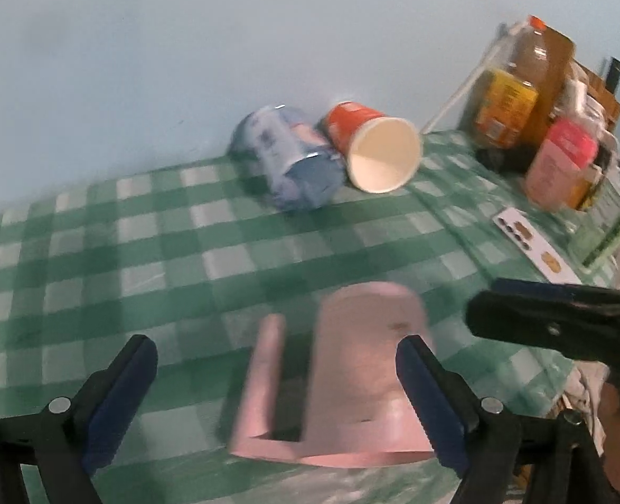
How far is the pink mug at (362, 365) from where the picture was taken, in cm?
14.9 cm.
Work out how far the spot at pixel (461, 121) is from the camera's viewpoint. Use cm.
The spot at pixel (461, 121) sits about 51.4 cm away.
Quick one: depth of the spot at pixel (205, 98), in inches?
The spot at pixel (205, 98) sits about 11.4 in away.
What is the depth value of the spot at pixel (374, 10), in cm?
29.3 cm, roughly.
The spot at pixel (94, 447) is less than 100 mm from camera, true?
Yes.
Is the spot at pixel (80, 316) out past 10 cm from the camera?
Yes.
